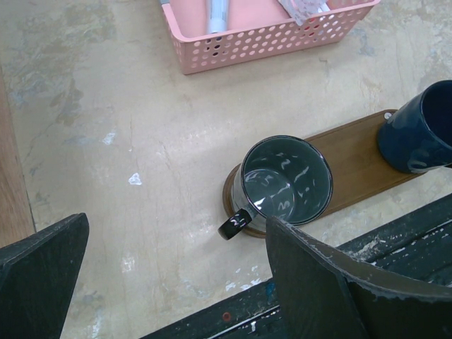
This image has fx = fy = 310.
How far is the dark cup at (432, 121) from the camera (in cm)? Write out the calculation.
Real span ~ 9.6 cm
Edges: (432, 85), (432, 168)
Apparent span = 168 - 85 = 83 px
Distance from the camera = focal length * real span / apparent span = 310 * 9.6 / 83 = 35.9 cm
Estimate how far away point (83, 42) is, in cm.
46.0
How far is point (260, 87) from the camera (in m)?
0.453
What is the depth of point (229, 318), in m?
0.358
